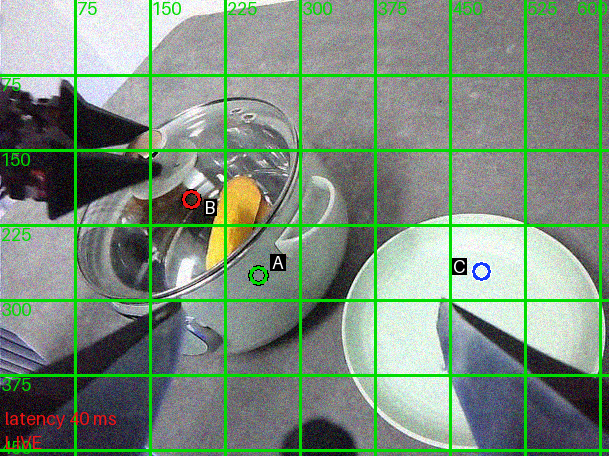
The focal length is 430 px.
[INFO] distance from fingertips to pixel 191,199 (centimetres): 41.8
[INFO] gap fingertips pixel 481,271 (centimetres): 29.0
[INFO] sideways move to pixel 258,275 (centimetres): 4.3 to the left
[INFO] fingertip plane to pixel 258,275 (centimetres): 19.7
